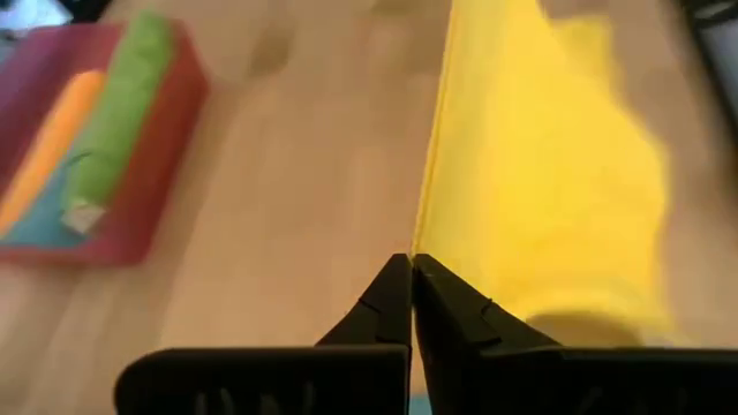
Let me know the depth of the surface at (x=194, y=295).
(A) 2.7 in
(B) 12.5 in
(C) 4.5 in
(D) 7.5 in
B
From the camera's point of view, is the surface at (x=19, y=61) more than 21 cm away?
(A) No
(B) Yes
B
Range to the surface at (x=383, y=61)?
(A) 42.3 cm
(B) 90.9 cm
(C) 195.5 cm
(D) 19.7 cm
A
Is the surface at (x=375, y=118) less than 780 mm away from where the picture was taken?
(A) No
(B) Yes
B
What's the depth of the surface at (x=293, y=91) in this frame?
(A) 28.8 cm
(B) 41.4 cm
B
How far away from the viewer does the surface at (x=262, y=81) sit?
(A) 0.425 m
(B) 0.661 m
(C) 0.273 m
A
